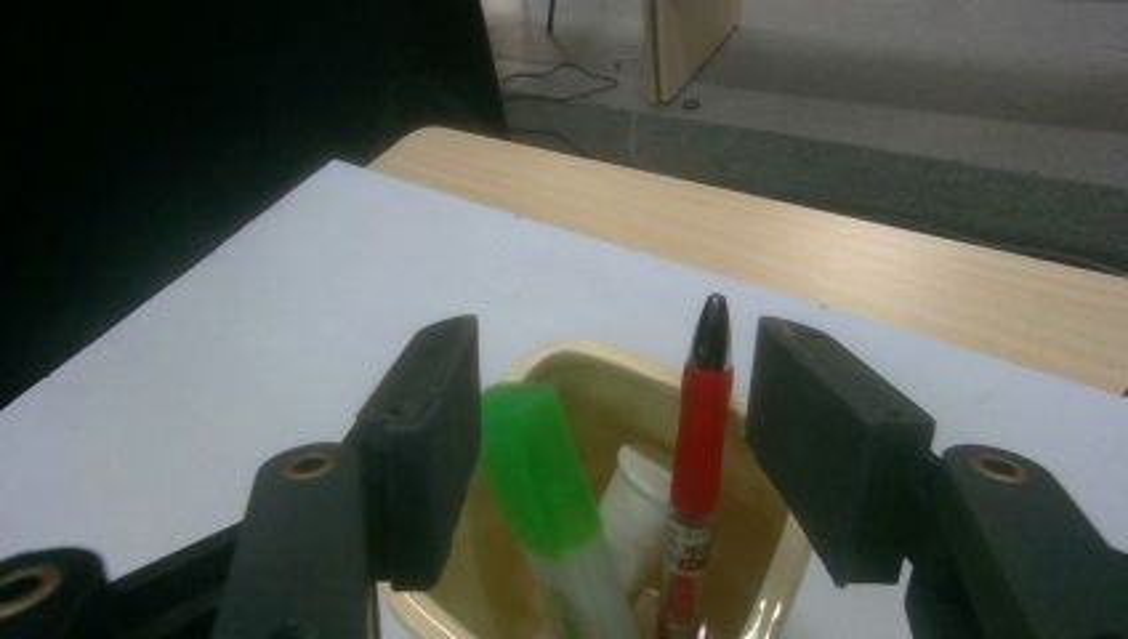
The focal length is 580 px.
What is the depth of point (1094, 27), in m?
1.653
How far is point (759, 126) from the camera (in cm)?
160.6
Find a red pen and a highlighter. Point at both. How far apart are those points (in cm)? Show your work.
Red pen: at (706, 376), depth ≈ 9.8 cm
Highlighter: at (530, 459), depth ≈ 12.9 cm
Offset in the image plane ≈ 3.8 cm
Depth offset = 12.9 - 9.8 = 3.1 cm
Total distance = √(offset in the image plane² + depth offset²) = √(3.8² + 3.1²) = 4.9 cm
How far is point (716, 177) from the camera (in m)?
1.501
